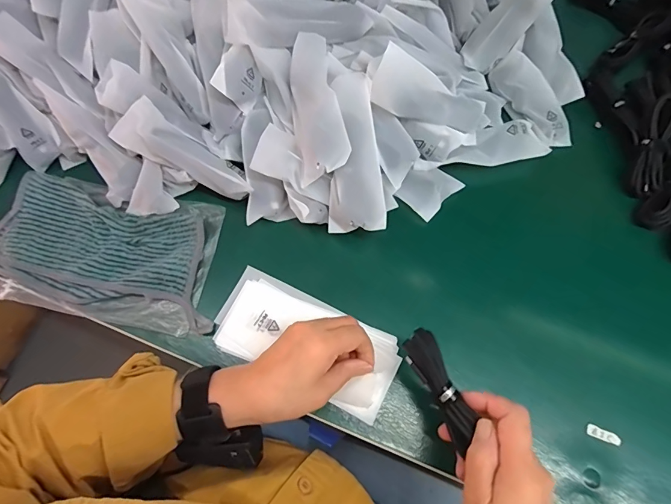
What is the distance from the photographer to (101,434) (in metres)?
0.29

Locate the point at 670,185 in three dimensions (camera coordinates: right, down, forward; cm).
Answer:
(36.7, -7.3, 43.4)

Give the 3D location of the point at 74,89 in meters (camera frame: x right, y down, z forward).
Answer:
(-0.296, -0.185, 0.445)

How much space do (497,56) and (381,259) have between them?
27.7 cm

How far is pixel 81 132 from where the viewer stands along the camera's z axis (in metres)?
0.43

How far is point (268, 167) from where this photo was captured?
404mm

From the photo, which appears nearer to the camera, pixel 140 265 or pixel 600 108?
pixel 140 265

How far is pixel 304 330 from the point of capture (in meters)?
0.33

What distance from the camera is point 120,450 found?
0.955 ft

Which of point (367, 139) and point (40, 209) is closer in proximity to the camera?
point (367, 139)

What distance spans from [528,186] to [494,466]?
292 mm

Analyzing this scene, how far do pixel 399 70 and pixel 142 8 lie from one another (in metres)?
0.28

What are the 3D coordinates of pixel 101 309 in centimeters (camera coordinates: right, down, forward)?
(-24.1, 5.9, 40.0)

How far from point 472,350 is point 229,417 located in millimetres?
247

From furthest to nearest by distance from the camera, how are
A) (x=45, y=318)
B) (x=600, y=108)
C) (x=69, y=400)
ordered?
(x=45, y=318), (x=600, y=108), (x=69, y=400)

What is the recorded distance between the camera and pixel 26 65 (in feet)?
1.49

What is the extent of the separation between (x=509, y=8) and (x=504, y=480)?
19.03 inches

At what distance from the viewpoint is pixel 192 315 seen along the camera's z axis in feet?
1.31

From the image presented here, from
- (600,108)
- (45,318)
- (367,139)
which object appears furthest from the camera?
(45,318)

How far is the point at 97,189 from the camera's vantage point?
45.8 centimetres

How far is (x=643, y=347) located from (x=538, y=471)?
211mm

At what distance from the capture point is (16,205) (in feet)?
1.40

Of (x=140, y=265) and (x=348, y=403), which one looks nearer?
(x=348, y=403)
